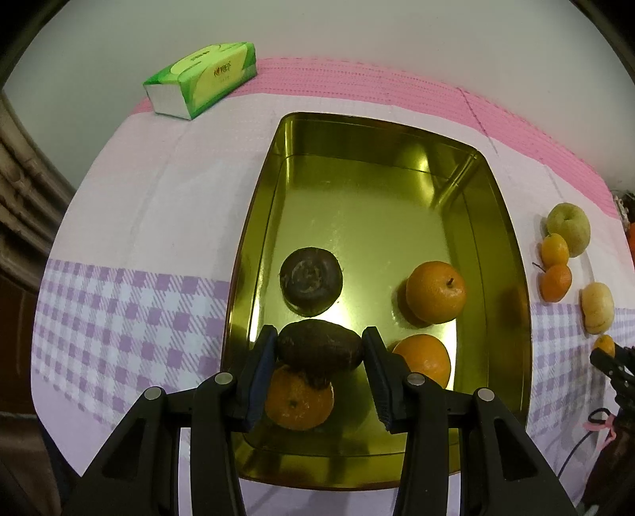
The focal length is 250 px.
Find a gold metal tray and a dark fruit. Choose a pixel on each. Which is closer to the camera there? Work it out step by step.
Gold metal tray: at (387, 196), depth ~ 19.3 cm
Dark fruit: at (312, 282), depth ~ 13.9 cm
Compare the depths: 13.9 < 19.3
Closer to the camera: dark fruit
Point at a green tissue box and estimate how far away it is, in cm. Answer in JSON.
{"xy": [195, 83], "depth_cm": 19.3}
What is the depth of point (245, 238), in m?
0.122
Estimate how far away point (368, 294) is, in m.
0.162
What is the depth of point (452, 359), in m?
0.147
